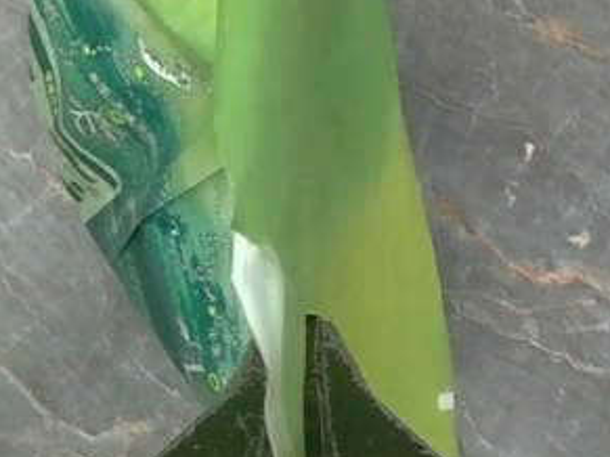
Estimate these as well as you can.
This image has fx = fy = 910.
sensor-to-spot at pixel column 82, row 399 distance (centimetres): 36.7
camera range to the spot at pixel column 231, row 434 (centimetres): 9.6
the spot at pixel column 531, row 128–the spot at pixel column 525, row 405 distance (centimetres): 12.6
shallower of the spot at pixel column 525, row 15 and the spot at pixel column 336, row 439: spot at pixel column 336, row 439
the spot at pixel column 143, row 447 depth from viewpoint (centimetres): 37.1
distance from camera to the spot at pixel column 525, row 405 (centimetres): 40.6
